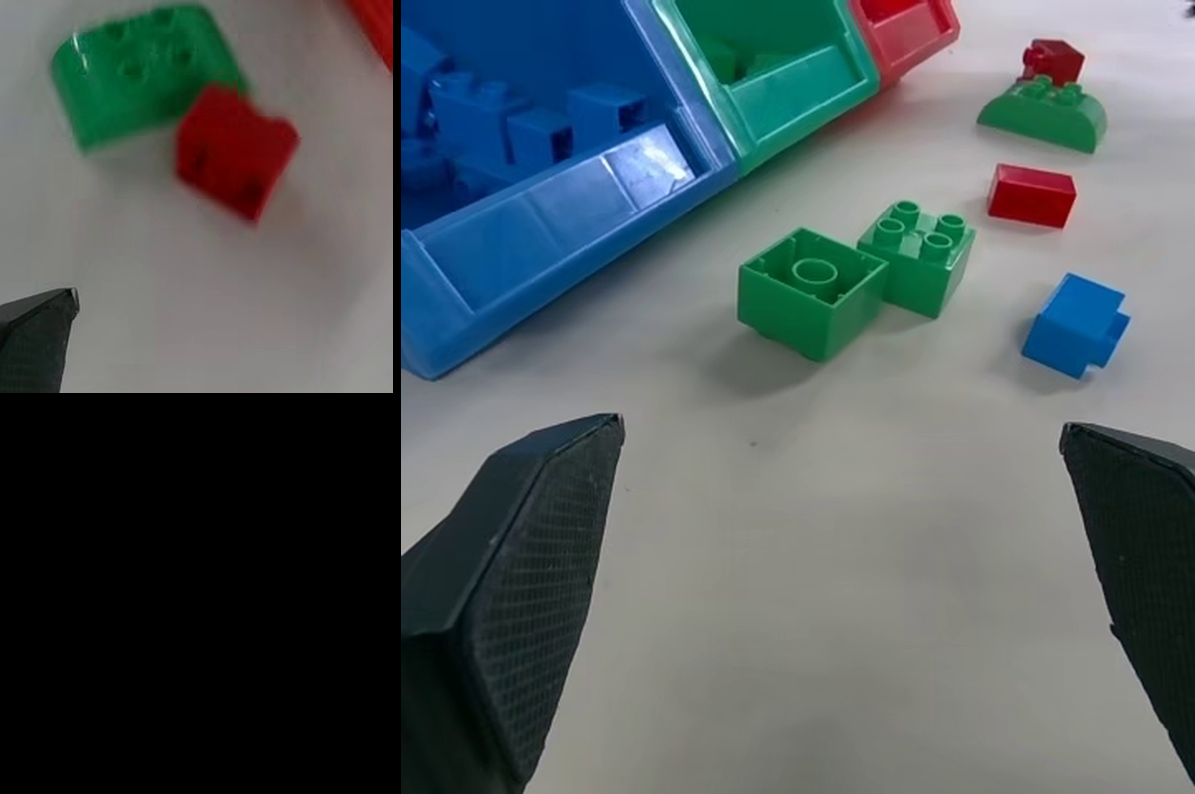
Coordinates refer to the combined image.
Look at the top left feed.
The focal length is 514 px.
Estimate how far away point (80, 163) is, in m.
0.17
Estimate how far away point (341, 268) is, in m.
0.17
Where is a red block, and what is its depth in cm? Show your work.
Pixel: (234, 151)
Endpoints: (181, 123), (278, 177)
Size in the image = sqrt((278 - 181)^2 + (177 - 123)^2) = 111 px
Actual size ≈ 3.3 cm
Depth = focal length * actual size / size in the image = 514 * 3.3 / 111 = 15.3 cm
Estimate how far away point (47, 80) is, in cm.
18.2
